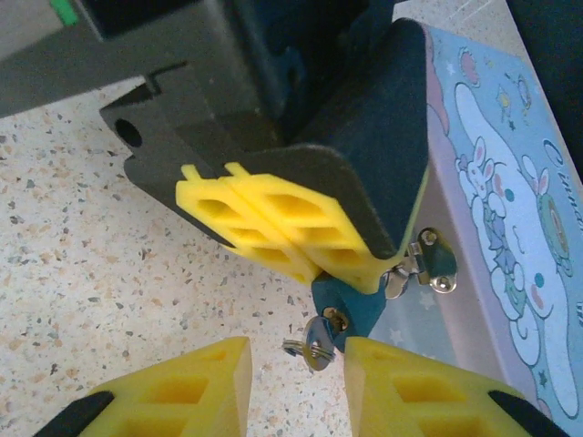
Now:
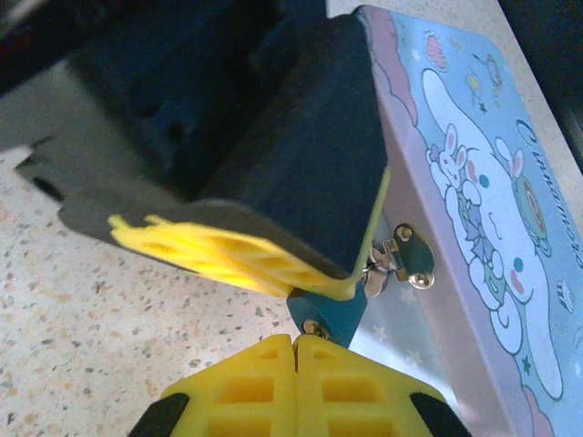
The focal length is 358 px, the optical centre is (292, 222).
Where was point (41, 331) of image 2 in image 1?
[89, 288]
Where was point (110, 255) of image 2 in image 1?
[158, 225]
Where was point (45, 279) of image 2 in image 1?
[97, 238]
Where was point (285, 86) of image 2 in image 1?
moved
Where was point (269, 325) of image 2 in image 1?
[299, 314]
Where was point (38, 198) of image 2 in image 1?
[98, 160]
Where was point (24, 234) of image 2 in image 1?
[82, 193]
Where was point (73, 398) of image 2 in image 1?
[112, 358]
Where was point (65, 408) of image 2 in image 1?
[104, 367]
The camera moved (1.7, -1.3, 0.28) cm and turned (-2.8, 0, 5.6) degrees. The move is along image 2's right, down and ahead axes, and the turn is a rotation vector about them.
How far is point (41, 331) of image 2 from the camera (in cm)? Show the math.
Match in image 1: (89, 288)
Lens distortion: small
Corrected for the turn = (89, 288) rotated by (2.8, 0, -5.6) degrees = (97, 289)
Shift in x = 97 − 41 = 56 px
Pixels from centre = 97 − 292 = -195 px
Depth = (focal length × move right − pixels from centre × move ahead) ÷ shift = (358 × 1.7 − (-195) × 0.28) ÷ 56 = (608.6 − (-54.6)) ÷ 56 = 663.2 ÷ 56 = 11.8 cm
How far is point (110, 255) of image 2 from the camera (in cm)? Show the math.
Match in image 1: (158, 225)
Lens distortion: small
Corrected for the turn = (158, 225) rotated by (2.8, 0, -5.6) degrees = (158, 221)
Shift in x = 158 − 110 = 48 px
Pixels from centre = 158 − 292 = -134 px
Depth = (focal length × move right − pixels from centre × move ahead) ÷ shift = (358 × 1.7 − (-134) × 0.28) ÷ 48 = (608.6 − (-37.52)) ÷ 48 = 646.12 ÷ 48 = 13.5 cm
